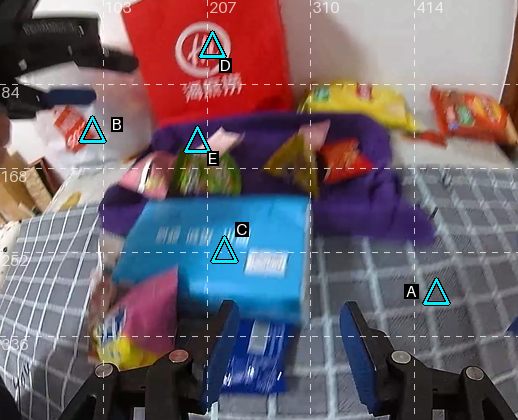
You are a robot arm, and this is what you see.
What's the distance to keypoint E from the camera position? 41cm.
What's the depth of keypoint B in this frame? 37cm.
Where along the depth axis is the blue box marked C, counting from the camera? 17cm.
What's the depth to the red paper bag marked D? 31cm.
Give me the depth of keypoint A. 17cm.
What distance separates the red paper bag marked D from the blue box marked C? 30cm.
